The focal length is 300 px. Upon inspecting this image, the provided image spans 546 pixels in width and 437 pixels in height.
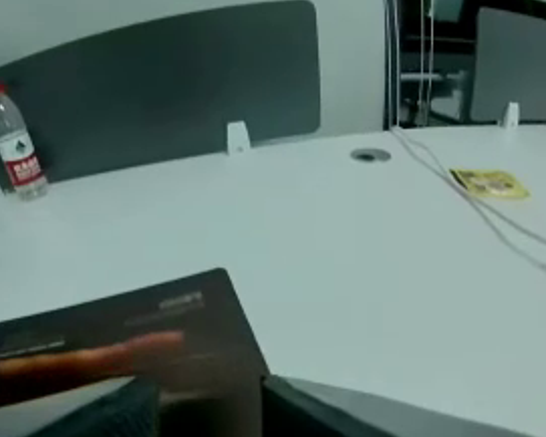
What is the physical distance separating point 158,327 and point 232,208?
0.627 ft

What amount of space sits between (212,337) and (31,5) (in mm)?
771

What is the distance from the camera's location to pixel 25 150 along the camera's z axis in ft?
1.35

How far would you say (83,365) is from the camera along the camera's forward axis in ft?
0.58

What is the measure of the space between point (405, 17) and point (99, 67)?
29.98 inches

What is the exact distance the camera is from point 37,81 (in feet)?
1.32

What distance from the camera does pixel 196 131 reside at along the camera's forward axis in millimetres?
525

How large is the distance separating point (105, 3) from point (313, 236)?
0.64 metres

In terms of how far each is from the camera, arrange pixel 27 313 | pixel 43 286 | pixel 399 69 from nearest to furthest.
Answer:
pixel 27 313 → pixel 43 286 → pixel 399 69

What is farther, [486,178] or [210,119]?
[210,119]

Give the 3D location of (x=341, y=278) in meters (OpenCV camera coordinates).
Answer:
(0.059, 0.051, 0.258)

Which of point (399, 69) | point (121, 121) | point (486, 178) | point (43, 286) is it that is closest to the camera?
point (43, 286)

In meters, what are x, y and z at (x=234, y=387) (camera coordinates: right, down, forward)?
(-0.021, 0.105, 0.171)

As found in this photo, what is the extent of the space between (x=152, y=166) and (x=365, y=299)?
0.45 meters

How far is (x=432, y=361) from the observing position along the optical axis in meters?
0.18

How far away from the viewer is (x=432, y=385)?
0.17 m

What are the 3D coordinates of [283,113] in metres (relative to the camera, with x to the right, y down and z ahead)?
(0.021, -0.187, 0.536)

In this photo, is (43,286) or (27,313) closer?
(27,313)

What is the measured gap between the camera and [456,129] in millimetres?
608

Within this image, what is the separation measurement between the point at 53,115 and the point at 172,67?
0.24 meters

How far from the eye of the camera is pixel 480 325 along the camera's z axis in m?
0.21

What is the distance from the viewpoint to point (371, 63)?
2.324 ft

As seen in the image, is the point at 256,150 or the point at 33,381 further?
the point at 256,150
